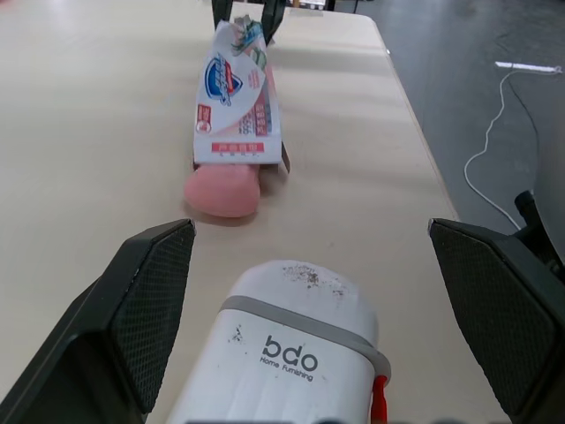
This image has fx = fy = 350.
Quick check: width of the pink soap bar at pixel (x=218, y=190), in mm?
49 millimeters
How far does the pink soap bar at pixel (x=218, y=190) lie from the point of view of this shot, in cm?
22.3 centimeters
